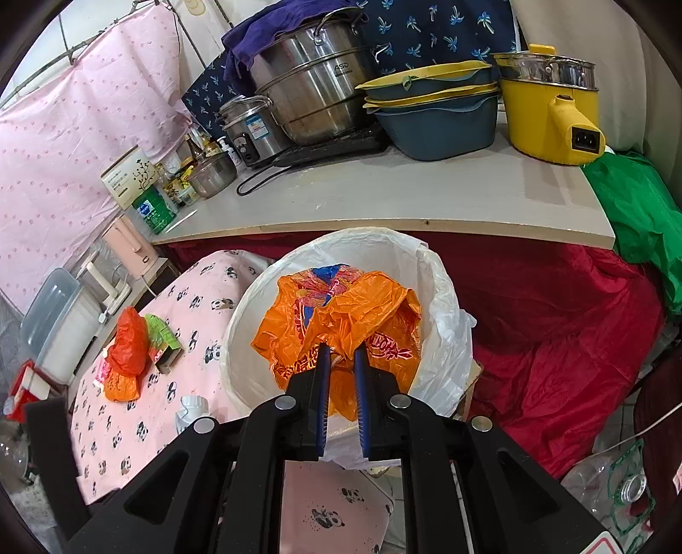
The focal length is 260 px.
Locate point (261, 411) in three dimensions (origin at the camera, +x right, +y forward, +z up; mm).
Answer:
(-25, 71, -38)

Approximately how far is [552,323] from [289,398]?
522 mm

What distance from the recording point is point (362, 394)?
0.083m

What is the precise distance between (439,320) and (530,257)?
0.268 meters

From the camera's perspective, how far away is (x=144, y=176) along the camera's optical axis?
762 millimetres

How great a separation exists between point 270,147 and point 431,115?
1.858ft

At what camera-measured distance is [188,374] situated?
11.22 inches

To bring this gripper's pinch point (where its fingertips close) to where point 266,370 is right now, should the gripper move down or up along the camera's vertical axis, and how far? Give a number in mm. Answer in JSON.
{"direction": "down", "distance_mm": 67}

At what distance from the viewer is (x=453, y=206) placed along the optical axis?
26.5 centimetres

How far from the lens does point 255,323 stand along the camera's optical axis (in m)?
0.321

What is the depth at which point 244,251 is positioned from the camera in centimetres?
53.6

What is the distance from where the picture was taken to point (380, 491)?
28.3 centimetres

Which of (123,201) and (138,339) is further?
(123,201)

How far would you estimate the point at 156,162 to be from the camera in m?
0.943

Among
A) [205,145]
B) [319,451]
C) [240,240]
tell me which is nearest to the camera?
[319,451]

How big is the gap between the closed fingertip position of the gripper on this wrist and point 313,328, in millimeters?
22

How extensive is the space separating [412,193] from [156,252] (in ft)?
3.265

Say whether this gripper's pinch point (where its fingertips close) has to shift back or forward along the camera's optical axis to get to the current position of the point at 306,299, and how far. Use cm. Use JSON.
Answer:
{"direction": "forward", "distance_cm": 4.7}

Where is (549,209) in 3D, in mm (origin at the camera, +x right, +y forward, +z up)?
(217, 207, 81)

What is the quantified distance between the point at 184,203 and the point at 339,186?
96.7 cm

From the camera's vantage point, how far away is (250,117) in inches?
24.66

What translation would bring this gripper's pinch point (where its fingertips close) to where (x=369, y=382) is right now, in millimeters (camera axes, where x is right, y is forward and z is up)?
(8, -40, 3)

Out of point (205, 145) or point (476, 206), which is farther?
point (205, 145)

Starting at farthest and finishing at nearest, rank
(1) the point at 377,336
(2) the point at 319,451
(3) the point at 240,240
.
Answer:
(3) the point at 240,240
(1) the point at 377,336
(2) the point at 319,451

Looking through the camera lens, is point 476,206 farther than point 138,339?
No

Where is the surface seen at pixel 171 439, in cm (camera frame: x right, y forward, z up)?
(-19.9, 22.0, -17.8)
